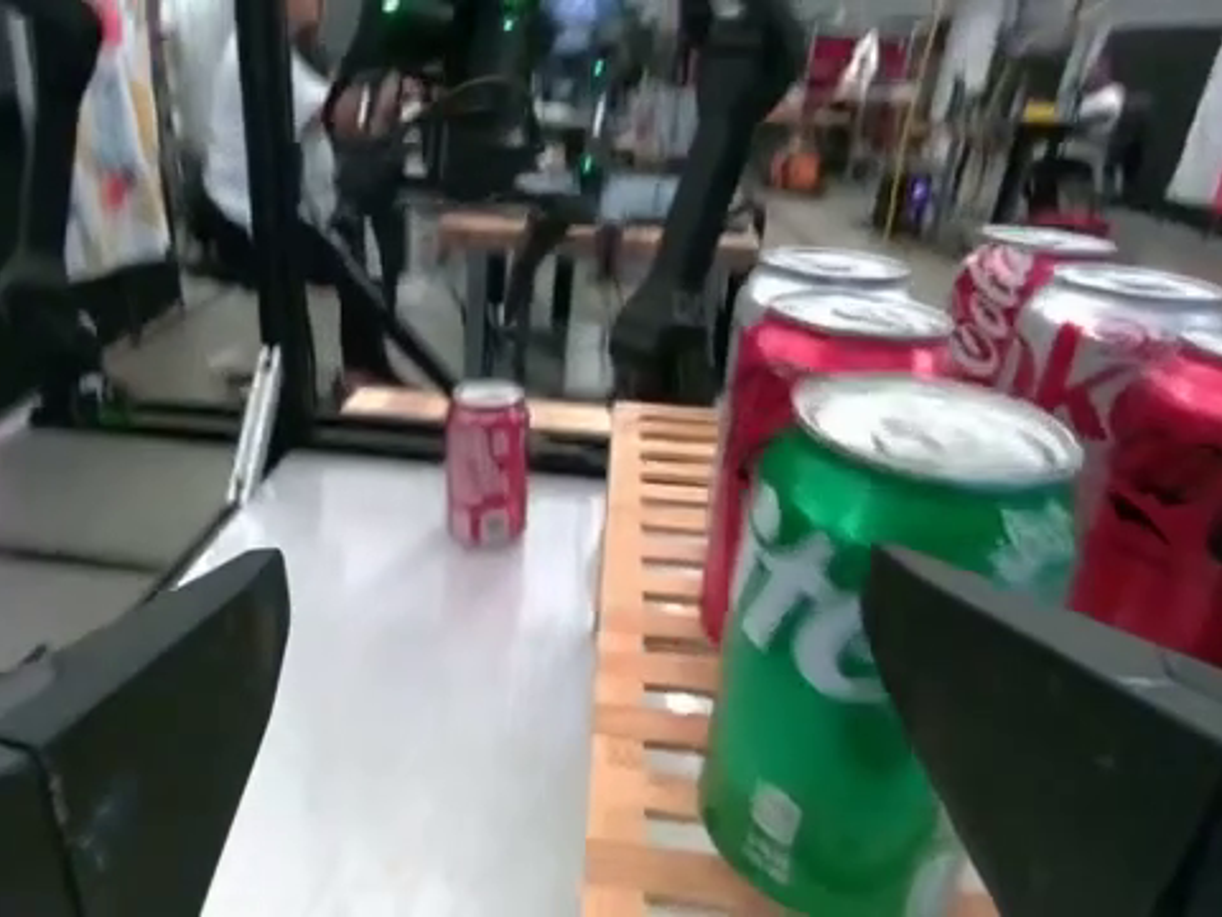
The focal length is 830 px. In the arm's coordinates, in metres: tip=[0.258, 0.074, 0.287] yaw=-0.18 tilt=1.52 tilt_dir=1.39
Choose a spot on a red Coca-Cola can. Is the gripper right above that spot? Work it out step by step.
Red Coca-Cola can: at (1106, 319)
Going straight down, the gripper lands: below the picture
Gap right in the picture ≈ 0.205 m
Gap up in the picture ≈ 0.197 m
Picture right, in the arm's axes = (cos(yaw), sin(yaw)) = (cos(-0.18), sin(-0.18)) = (0.984, -0.179)
Picture up, in the arm's axes = (-sin(yaw), cos(yaw)) = (0.179, 0.984)
Move = gap right * picture right + gap up * picture up = 0.205 * (0.984, -0.179) + 0.197 * (0.179, 0.984) = (0.237, 0.157) m
Target = tip + move = (0.258, 0.074) + (0.237, 0.157) = (0.495, 0.231) m
Distance to move = sqrt(0.237^2 + 0.157^2) = 0.284 m
Lined up (within 0.02 m)? 0.284 >= 0.02, so no
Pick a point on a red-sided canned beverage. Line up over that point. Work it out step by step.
Red-sided canned beverage: at (1009, 266)
Going straight down, the gripper lands: below the picture
Gap right in the picture ≈ 0.219 m
Gap up in the picture ≈ 0.286 m
Picture right, in the arm's axes = (cos(yaw), sin(yaw)) = (cos(-0.18), sin(-0.18)) = (0.984, -0.179)
Picture up, in the arm's axes = (-sin(yaw), cos(yaw)) = (0.179, 0.984)
Move = gap right * picture right + gap up * picture up = 0.219 * (0.984, -0.179) + 0.286 * (0.179, 0.984) = (0.267, 0.242) m
Target = tip + move = (0.258, 0.074) + (0.267, 0.242) = (0.525, 0.316) m
Distance to move = sqrt(0.267^2 + 0.242^2) = 0.360 m
Lined up to begin with (within 0.02 m)? 0.360 >= 0.02, so no
